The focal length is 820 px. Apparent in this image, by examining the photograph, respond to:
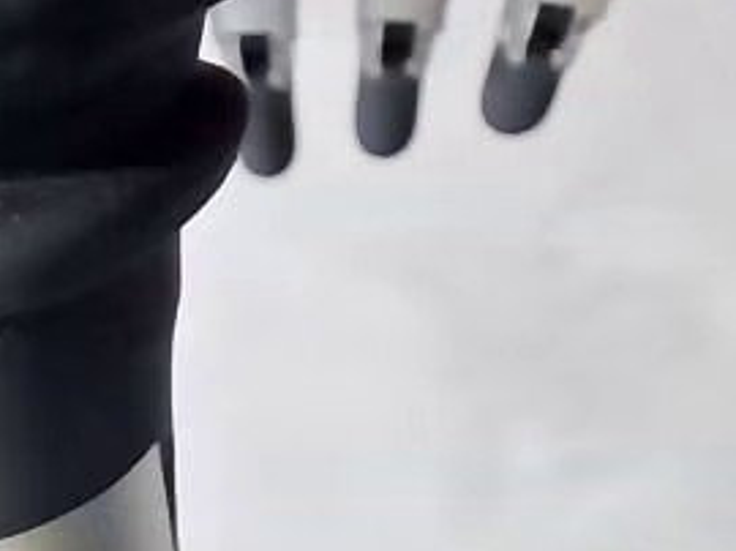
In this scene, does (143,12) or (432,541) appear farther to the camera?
(432,541)

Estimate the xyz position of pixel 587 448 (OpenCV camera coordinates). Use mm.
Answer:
(101, 80, 392)

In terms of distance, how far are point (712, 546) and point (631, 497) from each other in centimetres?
5.8

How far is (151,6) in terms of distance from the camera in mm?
53

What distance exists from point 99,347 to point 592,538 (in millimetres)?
352

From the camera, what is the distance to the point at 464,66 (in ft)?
1.39

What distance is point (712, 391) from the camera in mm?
457

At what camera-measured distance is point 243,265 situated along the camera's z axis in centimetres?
31.8

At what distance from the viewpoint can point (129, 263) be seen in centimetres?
6.3

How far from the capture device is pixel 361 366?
1.097 feet

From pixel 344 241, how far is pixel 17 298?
292 mm

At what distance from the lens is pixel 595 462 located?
39.3 cm

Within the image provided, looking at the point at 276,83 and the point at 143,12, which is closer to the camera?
the point at 143,12

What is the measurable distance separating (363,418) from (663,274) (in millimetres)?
220

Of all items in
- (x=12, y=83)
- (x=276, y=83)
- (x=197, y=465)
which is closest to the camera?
(x=12, y=83)

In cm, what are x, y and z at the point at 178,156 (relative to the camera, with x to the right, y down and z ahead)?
(-1.4, -0.9, 6.2)

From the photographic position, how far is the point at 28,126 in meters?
0.05

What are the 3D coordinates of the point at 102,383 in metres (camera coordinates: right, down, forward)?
(-0.022, 0.009, 0.067)

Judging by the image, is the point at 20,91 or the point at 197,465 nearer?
the point at 20,91

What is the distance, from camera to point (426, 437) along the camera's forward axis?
34.2 centimetres

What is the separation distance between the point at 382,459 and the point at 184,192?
0.910ft

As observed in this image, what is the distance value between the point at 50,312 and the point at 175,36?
0.073 feet

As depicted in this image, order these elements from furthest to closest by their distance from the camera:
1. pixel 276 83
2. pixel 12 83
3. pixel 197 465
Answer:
pixel 197 465 → pixel 276 83 → pixel 12 83
